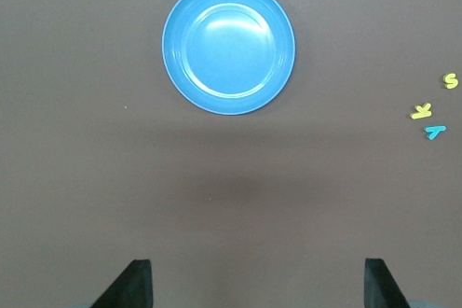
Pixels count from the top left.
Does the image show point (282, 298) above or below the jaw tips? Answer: Point (282, 298) appears below the jaw tips in the image.
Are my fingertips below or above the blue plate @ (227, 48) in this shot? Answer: The fingertips appear below the blue plate @ (227, 48) in the shot.
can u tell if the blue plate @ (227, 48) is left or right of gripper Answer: The lateral correction needed for the blue plate @ (227, 48) is to the left.
